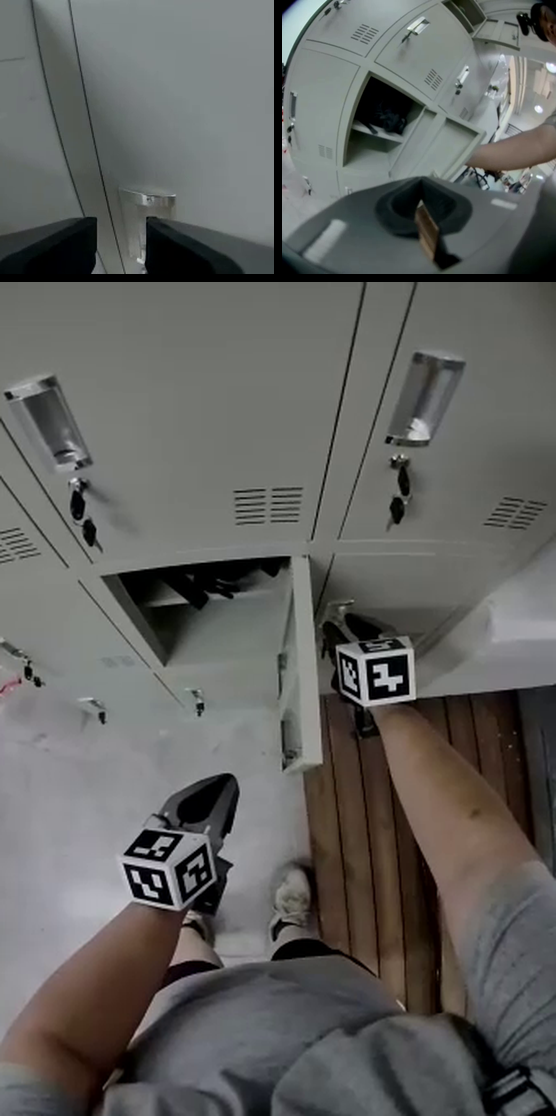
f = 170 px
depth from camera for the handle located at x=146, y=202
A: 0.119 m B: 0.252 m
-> A
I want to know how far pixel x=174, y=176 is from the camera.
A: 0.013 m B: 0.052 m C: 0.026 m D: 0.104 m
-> D
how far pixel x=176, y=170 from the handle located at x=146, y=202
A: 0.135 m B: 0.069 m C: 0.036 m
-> C
